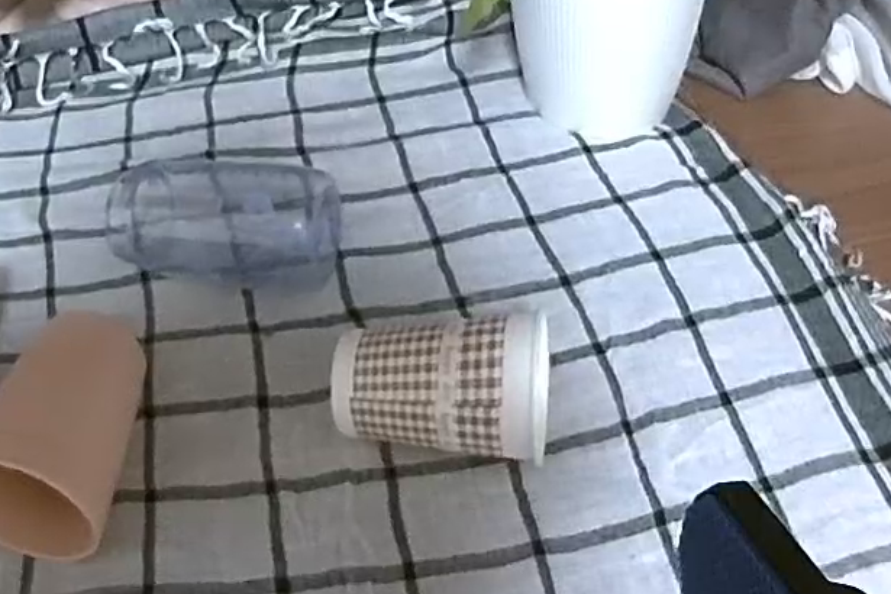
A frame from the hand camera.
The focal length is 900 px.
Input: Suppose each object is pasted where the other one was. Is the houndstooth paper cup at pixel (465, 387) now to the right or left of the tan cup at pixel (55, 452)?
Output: Left.
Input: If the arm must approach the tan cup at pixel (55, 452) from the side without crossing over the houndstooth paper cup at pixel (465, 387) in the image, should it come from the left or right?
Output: Left.
